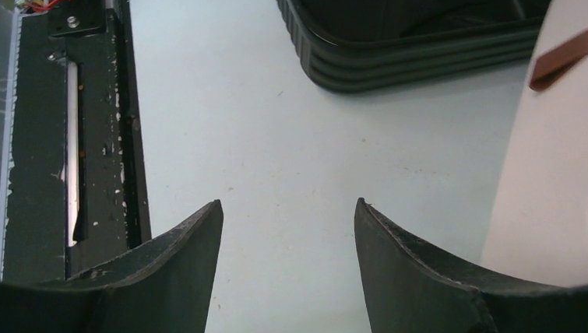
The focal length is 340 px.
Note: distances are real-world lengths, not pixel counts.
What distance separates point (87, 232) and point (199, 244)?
0.961 feet

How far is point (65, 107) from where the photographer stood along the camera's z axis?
0.39 metres

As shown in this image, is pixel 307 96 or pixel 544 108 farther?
pixel 307 96

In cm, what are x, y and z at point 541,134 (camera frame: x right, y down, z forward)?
(13.8, -1.8, 18.7)

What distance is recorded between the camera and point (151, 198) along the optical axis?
0.35m

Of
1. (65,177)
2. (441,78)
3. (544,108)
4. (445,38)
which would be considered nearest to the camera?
(544,108)

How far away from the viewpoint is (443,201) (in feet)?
1.19

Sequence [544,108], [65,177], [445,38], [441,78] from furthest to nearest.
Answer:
[441,78], [65,177], [445,38], [544,108]

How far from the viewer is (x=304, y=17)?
0.33m

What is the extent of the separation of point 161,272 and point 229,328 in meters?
0.26

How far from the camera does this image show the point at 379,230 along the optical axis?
0.352 feet

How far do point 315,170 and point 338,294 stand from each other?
13.1 cm

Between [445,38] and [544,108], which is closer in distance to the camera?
[544,108]

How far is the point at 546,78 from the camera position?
202 mm

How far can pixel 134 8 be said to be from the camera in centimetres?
46.0

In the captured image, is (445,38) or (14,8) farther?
(14,8)

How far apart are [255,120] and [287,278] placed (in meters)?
0.18

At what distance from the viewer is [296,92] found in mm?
411

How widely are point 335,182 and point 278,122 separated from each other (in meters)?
0.10

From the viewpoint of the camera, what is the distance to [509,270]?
0.556 ft

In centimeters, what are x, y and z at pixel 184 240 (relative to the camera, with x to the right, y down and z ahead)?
(-3.2, 2.1, 9.7)

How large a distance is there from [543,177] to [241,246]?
257 mm

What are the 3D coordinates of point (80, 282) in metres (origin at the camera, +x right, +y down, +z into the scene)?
(-0.042, 0.023, 0.065)
